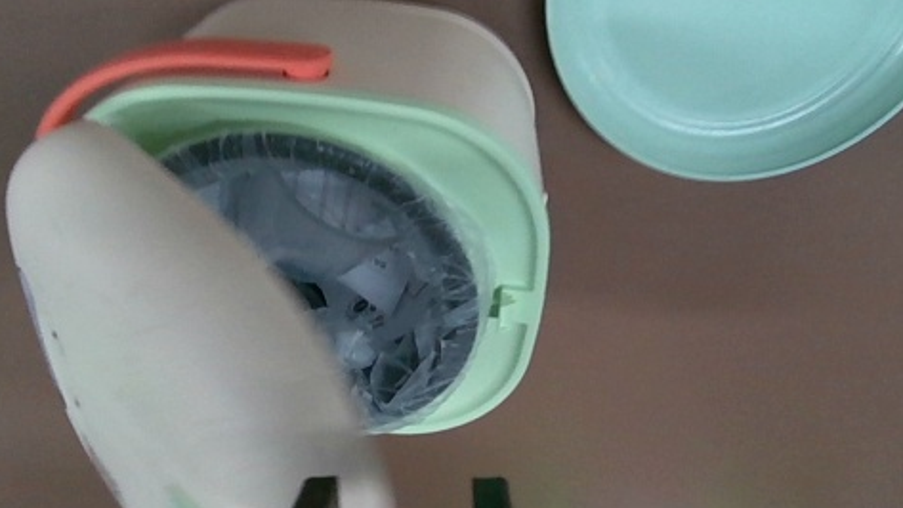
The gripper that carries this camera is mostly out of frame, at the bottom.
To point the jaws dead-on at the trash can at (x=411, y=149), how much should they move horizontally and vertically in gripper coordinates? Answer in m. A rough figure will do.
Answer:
Left by 0.01 m, up by 0.07 m
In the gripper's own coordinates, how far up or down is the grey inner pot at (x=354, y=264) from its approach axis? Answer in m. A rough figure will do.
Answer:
Up by 0.03 m
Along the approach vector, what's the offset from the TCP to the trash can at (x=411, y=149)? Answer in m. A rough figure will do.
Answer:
0.10 m
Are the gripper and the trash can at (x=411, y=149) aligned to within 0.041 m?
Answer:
No
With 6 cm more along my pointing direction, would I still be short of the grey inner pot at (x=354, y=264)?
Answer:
Yes
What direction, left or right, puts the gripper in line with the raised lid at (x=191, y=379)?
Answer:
Left
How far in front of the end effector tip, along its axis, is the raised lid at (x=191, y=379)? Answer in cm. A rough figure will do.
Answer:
2 cm
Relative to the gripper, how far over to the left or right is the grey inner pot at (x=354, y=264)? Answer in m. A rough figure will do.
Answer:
Left by 0.03 m
